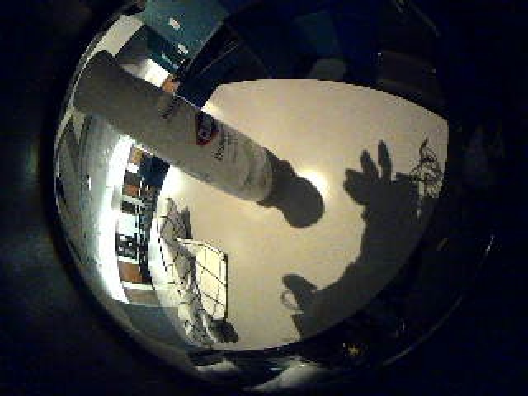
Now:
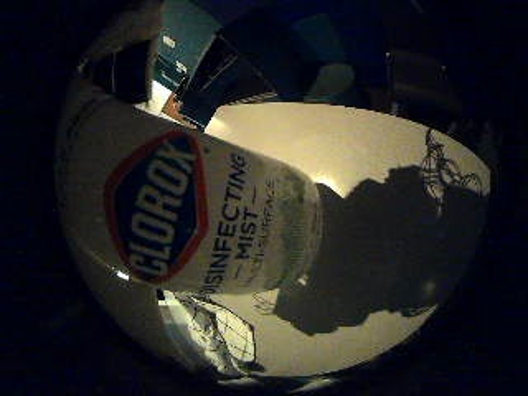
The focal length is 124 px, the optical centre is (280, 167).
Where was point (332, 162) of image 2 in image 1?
[295, 109]
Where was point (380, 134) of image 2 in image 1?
[328, 93]
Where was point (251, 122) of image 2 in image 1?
[247, 94]
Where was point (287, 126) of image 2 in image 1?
[272, 93]
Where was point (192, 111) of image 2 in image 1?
[189, 92]
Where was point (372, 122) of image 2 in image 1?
[324, 87]
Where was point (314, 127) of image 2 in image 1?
[288, 93]
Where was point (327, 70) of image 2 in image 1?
[322, 63]
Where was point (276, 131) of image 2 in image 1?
[264, 97]
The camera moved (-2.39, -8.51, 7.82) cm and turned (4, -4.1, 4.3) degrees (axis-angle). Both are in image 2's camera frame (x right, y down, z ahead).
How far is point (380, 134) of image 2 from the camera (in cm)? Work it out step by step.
Match in image 1: (328, 93)
Lens distortion: too large to triangulate
Estimated depth ≈ 10.9 cm
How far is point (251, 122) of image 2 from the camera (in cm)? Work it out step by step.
Match in image 1: (247, 94)
Lens distortion: too large to triangulate
Estimated depth ≈ 27.4 cm
